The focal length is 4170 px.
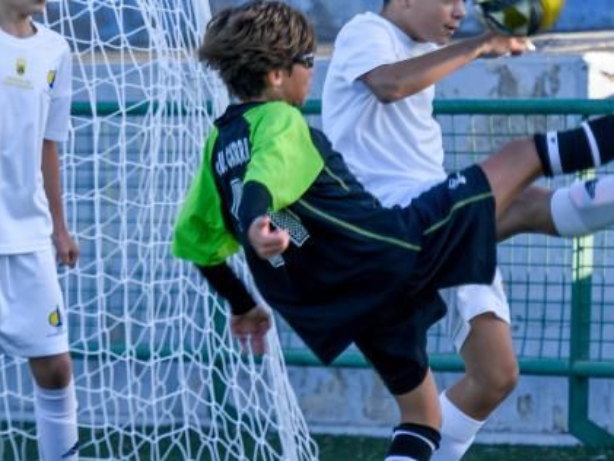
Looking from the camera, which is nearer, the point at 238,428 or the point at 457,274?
the point at 457,274

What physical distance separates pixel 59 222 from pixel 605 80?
5.53 m

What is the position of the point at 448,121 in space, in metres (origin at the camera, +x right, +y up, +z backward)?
(0.68, 0.52, -20.13)

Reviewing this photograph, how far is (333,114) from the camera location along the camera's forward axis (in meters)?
12.5

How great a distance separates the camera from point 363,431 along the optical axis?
20635mm

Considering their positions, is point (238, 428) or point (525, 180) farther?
point (238, 428)

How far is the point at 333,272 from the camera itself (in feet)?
35.7

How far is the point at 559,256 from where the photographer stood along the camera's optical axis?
19776mm

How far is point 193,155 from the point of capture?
53.7 feet

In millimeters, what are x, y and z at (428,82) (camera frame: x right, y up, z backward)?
(344, 420, -11849)

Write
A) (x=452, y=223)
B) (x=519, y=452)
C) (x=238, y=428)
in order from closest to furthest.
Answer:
(x=452, y=223) < (x=238, y=428) < (x=519, y=452)

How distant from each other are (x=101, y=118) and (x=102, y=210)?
9.02 feet

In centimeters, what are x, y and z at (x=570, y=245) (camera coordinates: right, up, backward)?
(124, -7, -1954)

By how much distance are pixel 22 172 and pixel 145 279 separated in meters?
3.99

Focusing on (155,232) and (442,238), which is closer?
(442,238)

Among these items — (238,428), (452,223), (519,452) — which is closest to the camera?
(452,223)

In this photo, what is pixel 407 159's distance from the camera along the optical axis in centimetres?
1238

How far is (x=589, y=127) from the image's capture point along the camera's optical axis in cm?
1091

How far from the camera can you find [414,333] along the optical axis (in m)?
11.2

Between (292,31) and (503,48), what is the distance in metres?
0.62

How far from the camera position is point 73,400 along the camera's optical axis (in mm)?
14338

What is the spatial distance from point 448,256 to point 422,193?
47cm

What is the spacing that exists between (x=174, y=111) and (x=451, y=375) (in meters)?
3.95
